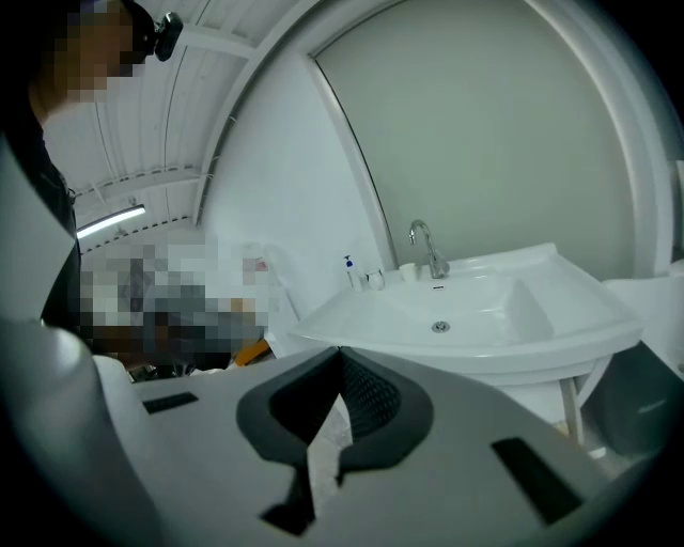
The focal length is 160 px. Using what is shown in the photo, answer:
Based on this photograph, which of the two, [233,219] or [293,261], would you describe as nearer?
[293,261]

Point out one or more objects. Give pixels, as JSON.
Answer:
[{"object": "basin", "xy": [556, 306]}]

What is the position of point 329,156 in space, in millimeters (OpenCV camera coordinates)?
(-65, -634, 787)

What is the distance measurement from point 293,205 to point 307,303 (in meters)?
0.793

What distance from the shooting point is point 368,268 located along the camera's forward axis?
35.25 inches

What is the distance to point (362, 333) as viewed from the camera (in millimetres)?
579

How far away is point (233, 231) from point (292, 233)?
1.247 m

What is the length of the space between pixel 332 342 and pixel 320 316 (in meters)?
0.239

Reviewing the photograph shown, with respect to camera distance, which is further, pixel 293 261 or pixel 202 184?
pixel 202 184

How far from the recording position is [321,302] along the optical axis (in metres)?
1.224

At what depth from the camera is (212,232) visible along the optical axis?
8.246 ft

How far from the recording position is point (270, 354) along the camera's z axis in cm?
186.3

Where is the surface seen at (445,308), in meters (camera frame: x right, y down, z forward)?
(0.421, 0.155, 0.577)

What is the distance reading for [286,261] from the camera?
1.314 meters

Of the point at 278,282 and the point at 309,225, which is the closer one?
the point at 309,225

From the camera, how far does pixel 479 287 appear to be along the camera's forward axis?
1.612ft

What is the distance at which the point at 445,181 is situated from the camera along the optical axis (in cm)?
65.4

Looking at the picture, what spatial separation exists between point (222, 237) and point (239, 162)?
1315 millimetres
